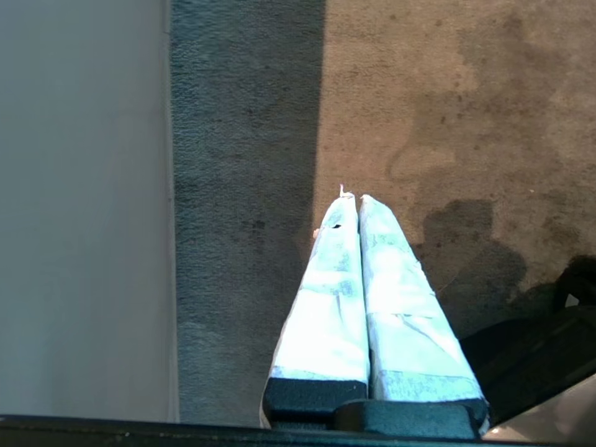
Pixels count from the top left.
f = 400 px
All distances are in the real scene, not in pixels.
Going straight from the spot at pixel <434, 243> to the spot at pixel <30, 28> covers 47.4 cm.
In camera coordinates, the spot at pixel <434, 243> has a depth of 52.7 cm.
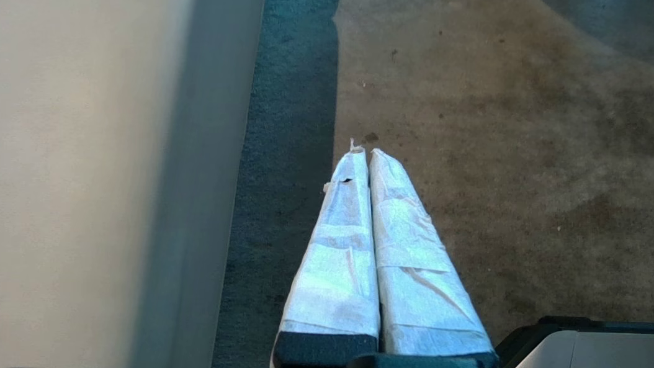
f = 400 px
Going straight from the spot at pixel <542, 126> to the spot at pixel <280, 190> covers 49.9 cm.
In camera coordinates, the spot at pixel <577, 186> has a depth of 70.8 cm.
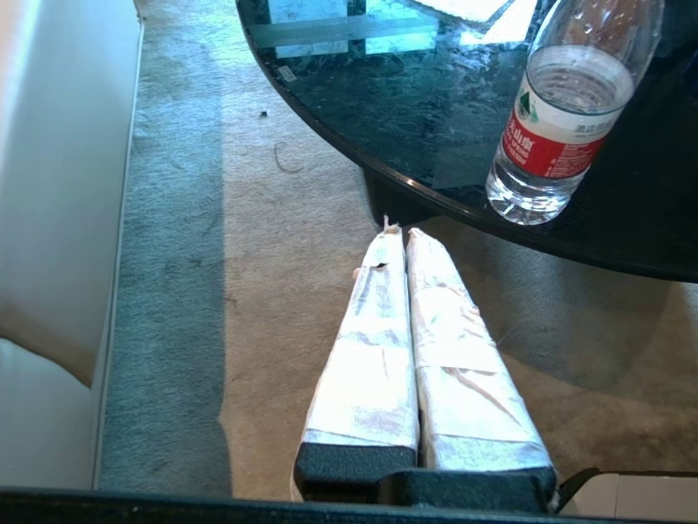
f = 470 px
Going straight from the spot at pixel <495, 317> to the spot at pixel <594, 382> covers 18.2 cm.
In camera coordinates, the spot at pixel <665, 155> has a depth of 41.4 cm.
